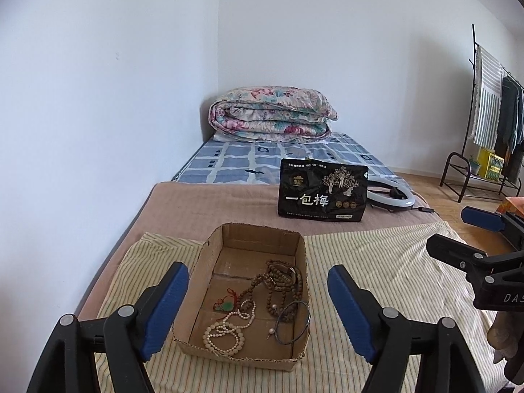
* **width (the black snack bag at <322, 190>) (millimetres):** 151
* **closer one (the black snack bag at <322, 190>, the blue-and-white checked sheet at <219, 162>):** black snack bag
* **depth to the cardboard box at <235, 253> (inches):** 17.7
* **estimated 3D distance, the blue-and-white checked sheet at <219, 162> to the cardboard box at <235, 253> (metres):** 0.604
